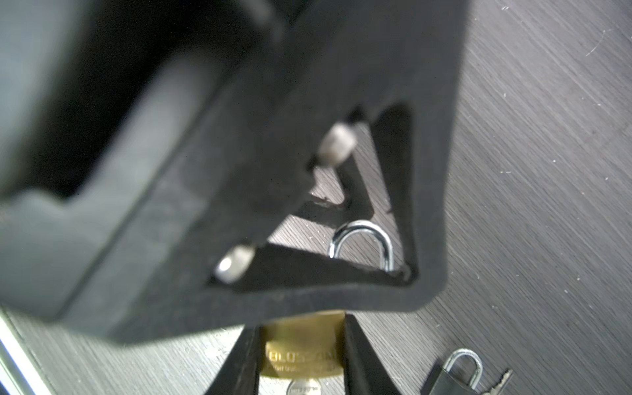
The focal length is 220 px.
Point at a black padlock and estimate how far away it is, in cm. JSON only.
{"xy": [437, 379], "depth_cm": 16.5}
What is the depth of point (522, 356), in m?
0.176
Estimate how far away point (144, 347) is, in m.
0.181
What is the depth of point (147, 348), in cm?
18.1
